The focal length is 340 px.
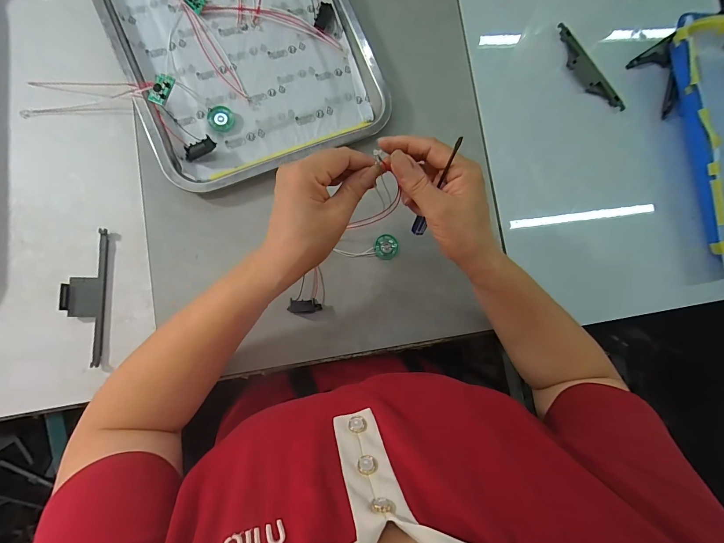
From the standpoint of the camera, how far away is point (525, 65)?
0.445 m

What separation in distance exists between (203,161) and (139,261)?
129mm

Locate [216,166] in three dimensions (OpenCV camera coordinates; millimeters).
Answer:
(-163, -118, 386)

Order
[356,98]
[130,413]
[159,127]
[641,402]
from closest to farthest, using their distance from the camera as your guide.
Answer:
[130,413], [641,402], [159,127], [356,98]

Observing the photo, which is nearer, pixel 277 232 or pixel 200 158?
pixel 277 232

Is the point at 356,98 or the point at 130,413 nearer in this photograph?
the point at 130,413

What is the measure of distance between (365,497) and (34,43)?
556mm

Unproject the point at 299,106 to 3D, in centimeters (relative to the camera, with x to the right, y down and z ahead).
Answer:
(-7.2, -19.3, 40.2)

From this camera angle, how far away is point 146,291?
1.195ft

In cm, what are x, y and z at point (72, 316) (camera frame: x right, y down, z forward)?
(-29.2, 4.5, 34.9)

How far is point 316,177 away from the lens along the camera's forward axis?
0.257 meters

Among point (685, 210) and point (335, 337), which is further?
point (685, 210)

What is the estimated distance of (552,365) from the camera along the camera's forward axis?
1.118 ft

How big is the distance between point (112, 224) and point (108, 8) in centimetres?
23.7

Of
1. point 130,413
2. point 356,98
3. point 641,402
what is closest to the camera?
point 130,413

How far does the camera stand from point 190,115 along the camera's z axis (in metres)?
0.386

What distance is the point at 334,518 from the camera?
0.666 ft

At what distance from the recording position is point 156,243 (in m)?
0.371

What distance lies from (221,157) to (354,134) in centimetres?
15.2

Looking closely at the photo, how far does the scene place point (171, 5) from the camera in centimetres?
39.3

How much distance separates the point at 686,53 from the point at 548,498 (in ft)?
1.824

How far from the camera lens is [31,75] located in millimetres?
374

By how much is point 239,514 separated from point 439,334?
264mm
